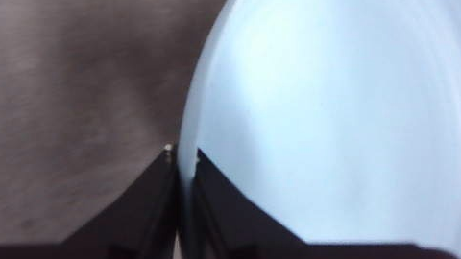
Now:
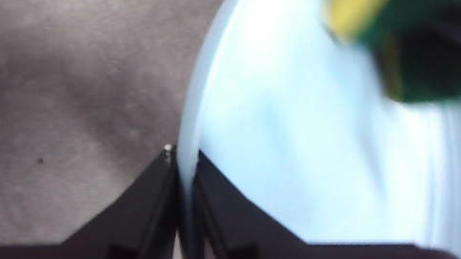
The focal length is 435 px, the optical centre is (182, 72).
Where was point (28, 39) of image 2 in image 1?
hidden
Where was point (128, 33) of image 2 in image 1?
hidden
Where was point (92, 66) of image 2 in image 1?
hidden
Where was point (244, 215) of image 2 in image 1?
on the gripper
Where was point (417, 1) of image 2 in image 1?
out of view
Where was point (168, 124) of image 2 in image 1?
hidden
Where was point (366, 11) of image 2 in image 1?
out of view
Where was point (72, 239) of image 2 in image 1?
on the gripper
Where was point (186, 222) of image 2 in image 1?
on the gripper
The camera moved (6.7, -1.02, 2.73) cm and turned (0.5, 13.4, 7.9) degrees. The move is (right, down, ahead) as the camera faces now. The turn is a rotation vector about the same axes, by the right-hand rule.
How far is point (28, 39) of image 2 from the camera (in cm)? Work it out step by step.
Same point in image 1: hidden, so can't triangulate
Depth ~ 31.9 cm
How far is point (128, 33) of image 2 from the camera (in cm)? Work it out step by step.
Same point in image 1: hidden, so can't triangulate
Depth ~ 34.3 cm
